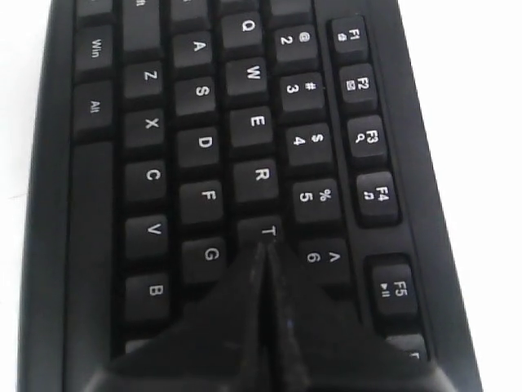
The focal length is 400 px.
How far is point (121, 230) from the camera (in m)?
0.134
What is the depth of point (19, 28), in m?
0.181
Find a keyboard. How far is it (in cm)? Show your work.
Pixel: (207, 128)
Endpoints: (30, 196), (438, 196)
Size in pixels = 438 − 30 = 408 px
True size ≈ 13.9 cm
Distance = focal length × true size / size in pixels = 400 × 13.9 / 408 = 13.6 cm
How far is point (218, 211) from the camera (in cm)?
13.1
